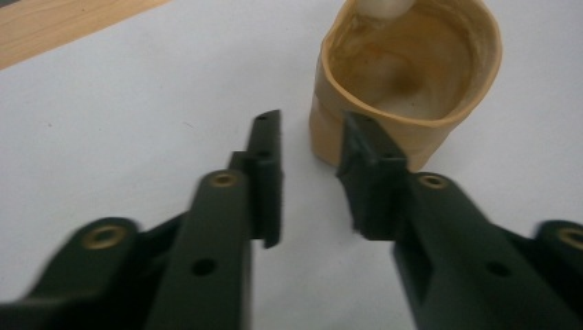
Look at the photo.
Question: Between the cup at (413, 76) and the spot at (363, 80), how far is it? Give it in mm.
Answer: 29 millimeters

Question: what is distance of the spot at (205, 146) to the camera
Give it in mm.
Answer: 185 millimeters

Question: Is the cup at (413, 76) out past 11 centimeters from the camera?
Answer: yes

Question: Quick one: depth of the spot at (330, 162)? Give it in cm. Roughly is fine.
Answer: 17 centimeters

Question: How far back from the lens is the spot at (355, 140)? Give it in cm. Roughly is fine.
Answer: 10 centimeters

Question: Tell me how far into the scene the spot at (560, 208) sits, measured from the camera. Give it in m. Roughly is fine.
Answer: 0.17 meters

